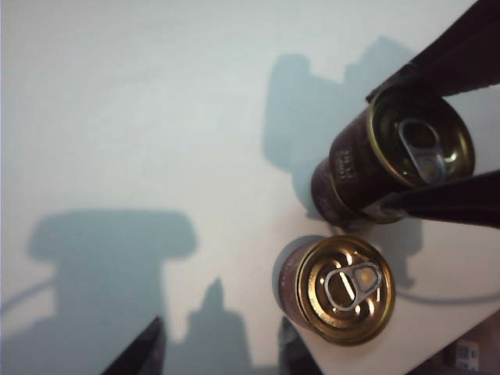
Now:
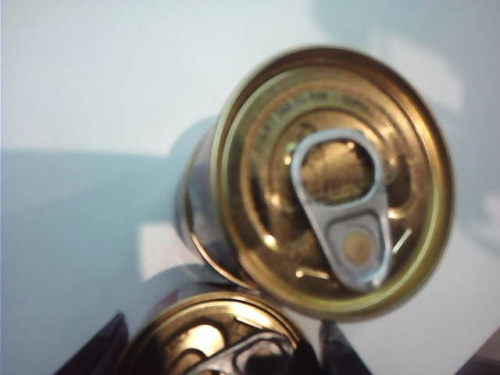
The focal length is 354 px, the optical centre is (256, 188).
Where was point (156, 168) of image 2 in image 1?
[309, 166]
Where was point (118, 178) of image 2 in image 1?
[290, 169]
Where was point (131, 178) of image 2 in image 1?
[296, 170]
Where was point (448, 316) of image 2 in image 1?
[485, 279]
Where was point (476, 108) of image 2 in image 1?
out of view
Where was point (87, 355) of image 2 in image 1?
on the gripper
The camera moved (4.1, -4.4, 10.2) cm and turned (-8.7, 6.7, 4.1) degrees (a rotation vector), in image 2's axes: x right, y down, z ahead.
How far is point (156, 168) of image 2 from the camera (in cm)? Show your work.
Same point in image 1: (309, 166)
Lens distortion: small
Corrected for the turn = (309, 166) rotated by (8.7, -6.7, -4.1) degrees = (264, 109)
Parallax in x = 264 − 156 = 108 px
Pixels from centre = 264 − 256 = 8 px
Depth = (focal length × move right − pixels from centre × move ahead) / parallax = (354 × 4.1 − 8 × 10.2) / 108 = (1451.4 − 81.6) / 108 = 1369.8 / 108 = 12.7 cm
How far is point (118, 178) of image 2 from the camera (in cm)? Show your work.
Same point in image 1: (290, 169)
Lens distortion: small
Corrected for the turn = (290, 169) rotated by (8.7, -6.7, -4.1) degrees = (245, 113)
Parallax in x = 245 − 118 = 127 px
Pixels from centre = 245 − 256 = -11 px
Depth = (focal length × move right − pixels from centre × move ahead) / parallax = (354 × 4.1 − (-11) × 10.2) / 127 = (1451.4 − (-112.2)) / 127 = 1563.6 / 127 = 12.3 cm
